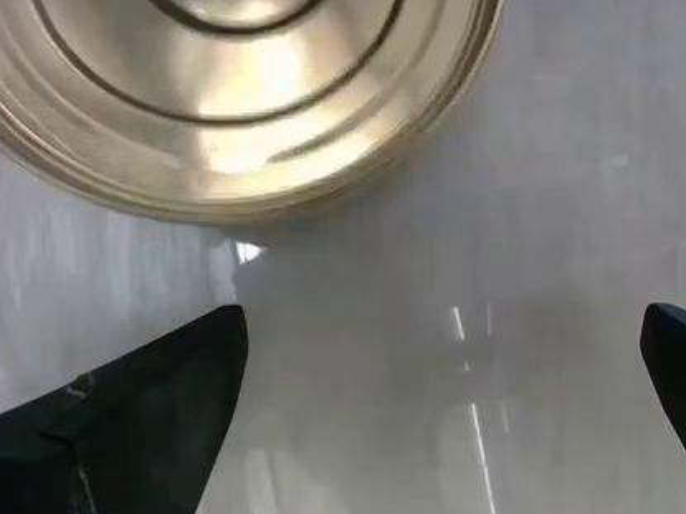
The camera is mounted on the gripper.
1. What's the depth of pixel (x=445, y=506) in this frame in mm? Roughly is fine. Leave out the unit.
126
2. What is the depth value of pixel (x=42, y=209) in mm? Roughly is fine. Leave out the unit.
128
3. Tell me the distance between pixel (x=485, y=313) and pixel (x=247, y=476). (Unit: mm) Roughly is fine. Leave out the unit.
66
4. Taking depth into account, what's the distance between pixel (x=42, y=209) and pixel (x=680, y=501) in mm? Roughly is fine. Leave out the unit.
167
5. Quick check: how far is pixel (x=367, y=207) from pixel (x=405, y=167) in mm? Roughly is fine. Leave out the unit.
13
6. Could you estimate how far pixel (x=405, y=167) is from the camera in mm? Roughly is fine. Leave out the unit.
127
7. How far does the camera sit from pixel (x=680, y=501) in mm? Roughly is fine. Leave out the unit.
126
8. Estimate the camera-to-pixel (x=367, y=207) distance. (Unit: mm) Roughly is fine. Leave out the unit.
127
